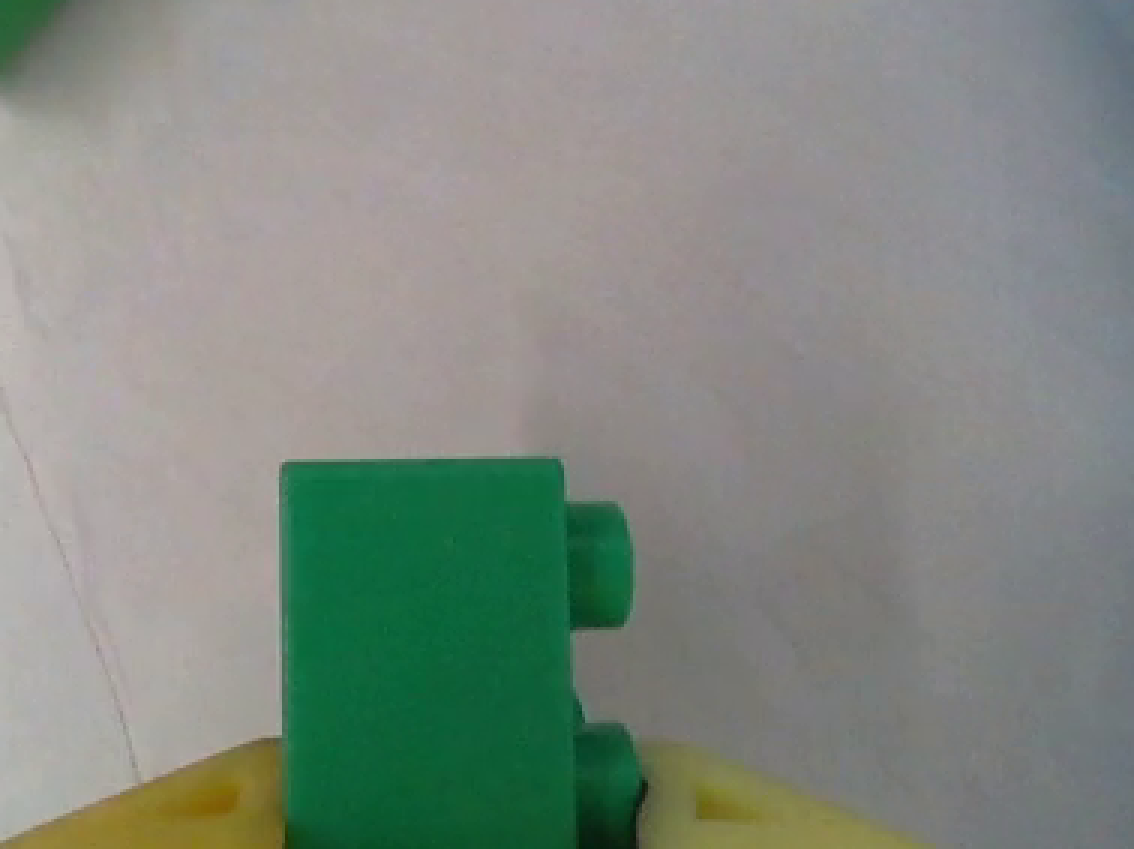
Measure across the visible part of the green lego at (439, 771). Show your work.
True span ≈ 2.4 cm
Opposite edges: (287, 774), (637, 768)
Span in the image = √((637 − 287)² + (774 − 768)²) = 350 px
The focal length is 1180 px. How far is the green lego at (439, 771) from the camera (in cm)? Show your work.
Depth = focal length × true span ÷ span in the image = 1180 × 2.4 ÷ 350 = 8.1 cm
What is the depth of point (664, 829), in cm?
7.5
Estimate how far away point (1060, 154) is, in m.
0.146
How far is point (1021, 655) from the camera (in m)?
0.143
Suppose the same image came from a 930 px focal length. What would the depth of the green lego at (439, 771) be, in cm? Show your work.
Depth = focal length × true span ÷ span in the image = 930 × 2.4 ÷ 350 = 6.4 cm
